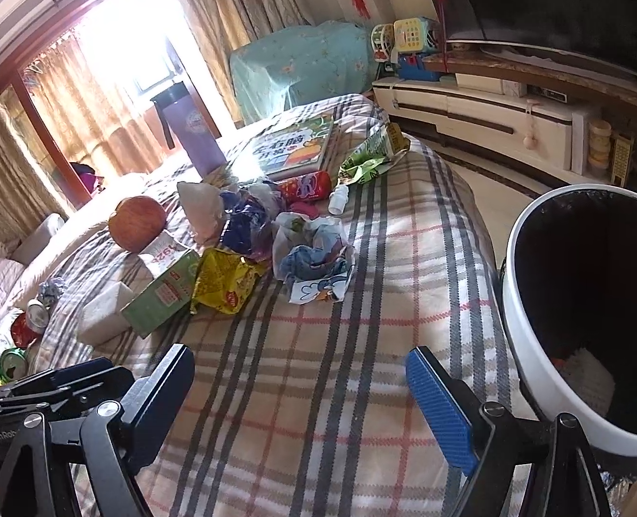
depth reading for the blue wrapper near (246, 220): 220 millimetres.
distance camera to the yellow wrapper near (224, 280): 207 millimetres.
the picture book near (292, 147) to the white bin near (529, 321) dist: 364 millimetres.
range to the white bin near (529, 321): 119 millimetres.
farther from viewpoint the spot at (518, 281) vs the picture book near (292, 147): The picture book near (292, 147).
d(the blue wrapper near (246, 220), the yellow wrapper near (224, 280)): 49 millimetres.
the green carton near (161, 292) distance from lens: 221 millimetres.
